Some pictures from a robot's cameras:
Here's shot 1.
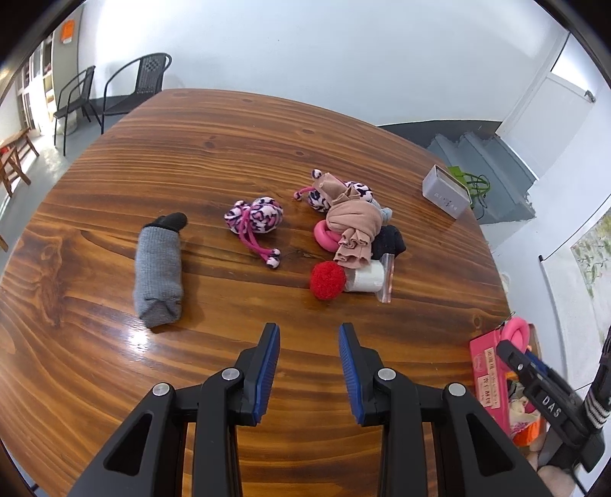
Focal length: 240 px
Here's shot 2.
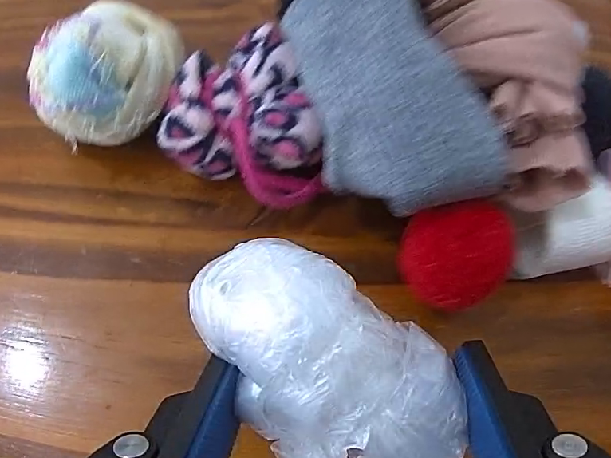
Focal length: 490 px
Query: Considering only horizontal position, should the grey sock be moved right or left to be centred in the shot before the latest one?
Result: right
